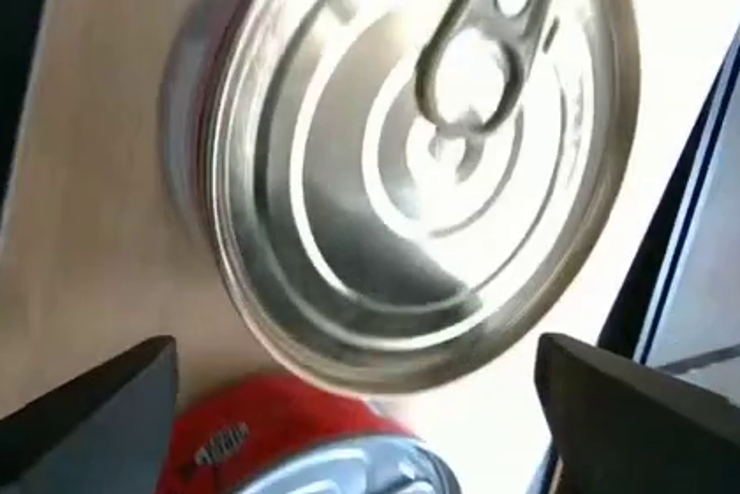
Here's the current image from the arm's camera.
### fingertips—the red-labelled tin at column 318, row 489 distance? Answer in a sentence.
Distance from the claw tips to the red-labelled tin at column 318, row 489 is estimated at 4.9 cm.

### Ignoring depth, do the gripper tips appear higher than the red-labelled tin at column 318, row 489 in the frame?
Yes.

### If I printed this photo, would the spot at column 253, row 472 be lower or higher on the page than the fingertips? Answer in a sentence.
The spot at column 253, row 472 is lower in the photo.

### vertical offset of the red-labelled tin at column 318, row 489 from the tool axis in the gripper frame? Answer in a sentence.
The TCP, moving up or down in the tool frame to center on the red-labelled tin at column 318, row 489, needs to go 4.6 cm down.

